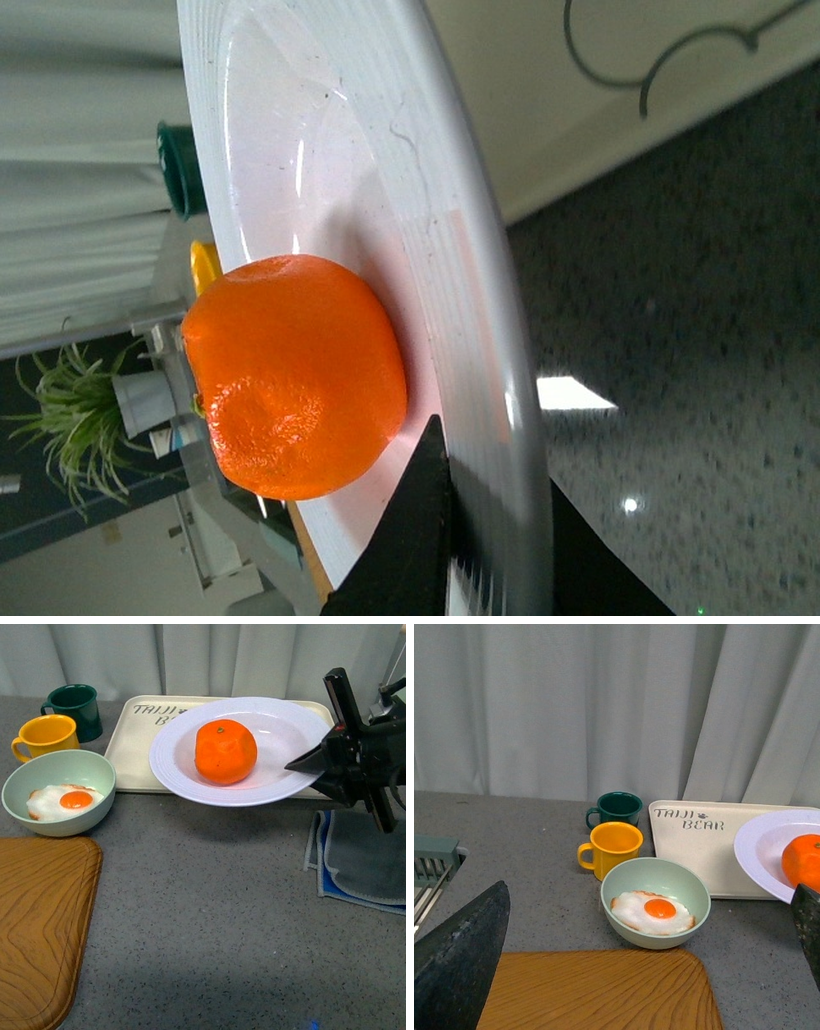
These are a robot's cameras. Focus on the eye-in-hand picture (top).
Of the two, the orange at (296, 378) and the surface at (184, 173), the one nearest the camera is the orange at (296, 378).
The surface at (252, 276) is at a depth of 15 cm.
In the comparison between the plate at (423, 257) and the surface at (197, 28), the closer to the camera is the plate at (423, 257).
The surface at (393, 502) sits 7 cm from the camera.
